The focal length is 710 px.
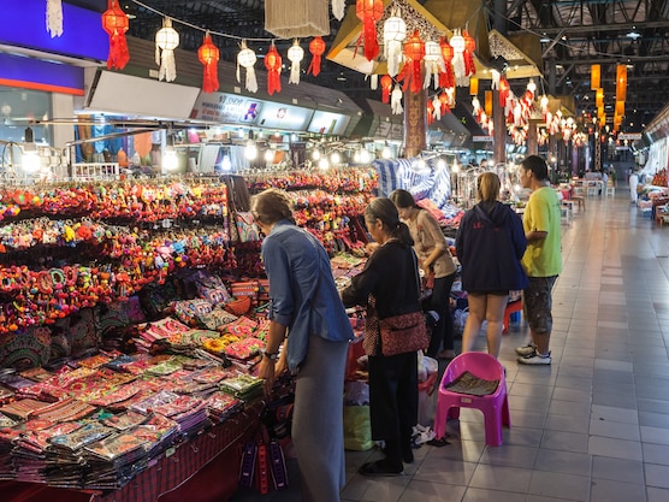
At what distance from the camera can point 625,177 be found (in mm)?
65307

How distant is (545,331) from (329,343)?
139 inches

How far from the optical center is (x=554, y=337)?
7606 mm

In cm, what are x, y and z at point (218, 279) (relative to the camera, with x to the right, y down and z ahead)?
(-94, 23, 578)

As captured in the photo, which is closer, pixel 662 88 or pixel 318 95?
pixel 318 95

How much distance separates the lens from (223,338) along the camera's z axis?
485 centimetres

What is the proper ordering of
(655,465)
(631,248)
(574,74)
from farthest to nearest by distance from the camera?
(574,74), (631,248), (655,465)

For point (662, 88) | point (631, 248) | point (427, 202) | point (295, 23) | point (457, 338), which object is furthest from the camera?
point (662, 88)

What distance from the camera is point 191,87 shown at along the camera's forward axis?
12.8 metres

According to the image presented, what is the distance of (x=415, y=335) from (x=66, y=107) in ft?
25.0

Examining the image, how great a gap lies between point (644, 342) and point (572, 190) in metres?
21.8

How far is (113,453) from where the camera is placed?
9.98ft

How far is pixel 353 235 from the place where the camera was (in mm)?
8611

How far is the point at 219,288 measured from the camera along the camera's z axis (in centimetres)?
570

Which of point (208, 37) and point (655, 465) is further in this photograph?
point (208, 37)

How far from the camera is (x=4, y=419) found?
349 centimetres

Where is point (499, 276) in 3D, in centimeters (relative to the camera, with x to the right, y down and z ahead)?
(128, 20, 550)

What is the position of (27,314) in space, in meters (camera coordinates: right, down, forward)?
(-1.71, 0.36, 3.96)

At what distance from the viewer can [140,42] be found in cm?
1131

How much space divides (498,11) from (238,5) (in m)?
8.05

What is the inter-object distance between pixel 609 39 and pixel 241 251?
18596mm

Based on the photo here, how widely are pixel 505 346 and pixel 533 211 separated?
1.57 meters

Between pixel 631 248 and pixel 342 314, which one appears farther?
pixel 631 248
